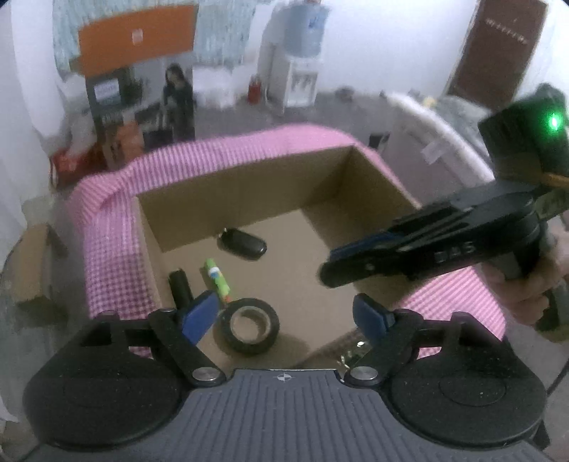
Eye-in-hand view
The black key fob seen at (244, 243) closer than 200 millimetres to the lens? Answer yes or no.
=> no
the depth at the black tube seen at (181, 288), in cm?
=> Approximately 28.0 centimetres.
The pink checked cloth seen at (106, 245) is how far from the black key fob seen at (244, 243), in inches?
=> Straight line: 7.7 inches.
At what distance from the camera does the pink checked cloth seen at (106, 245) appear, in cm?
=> 30.7 centimetres, roughly.
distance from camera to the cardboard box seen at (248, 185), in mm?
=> Estimated at 315 millimetres.
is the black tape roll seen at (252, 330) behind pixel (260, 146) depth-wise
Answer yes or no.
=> no
